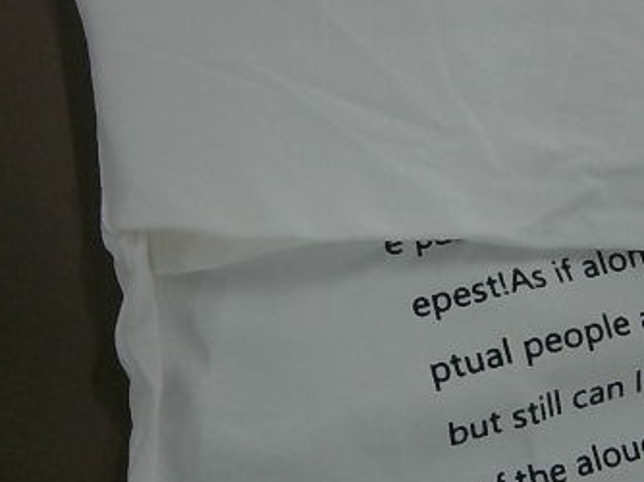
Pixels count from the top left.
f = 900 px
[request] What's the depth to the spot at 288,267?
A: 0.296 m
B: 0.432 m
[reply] A
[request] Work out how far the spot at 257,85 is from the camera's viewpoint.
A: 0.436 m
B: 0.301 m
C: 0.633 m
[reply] B
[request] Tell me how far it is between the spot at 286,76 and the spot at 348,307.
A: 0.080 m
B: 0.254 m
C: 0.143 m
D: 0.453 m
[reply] A
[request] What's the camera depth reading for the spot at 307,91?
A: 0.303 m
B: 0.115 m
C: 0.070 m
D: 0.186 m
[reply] A
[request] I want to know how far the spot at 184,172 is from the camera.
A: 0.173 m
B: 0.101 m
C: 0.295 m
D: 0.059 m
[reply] C
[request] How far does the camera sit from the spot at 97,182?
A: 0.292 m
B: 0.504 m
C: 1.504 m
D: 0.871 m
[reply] A
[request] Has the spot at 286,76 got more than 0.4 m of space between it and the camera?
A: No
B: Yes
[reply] A
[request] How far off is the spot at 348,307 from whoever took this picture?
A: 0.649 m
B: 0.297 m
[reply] B
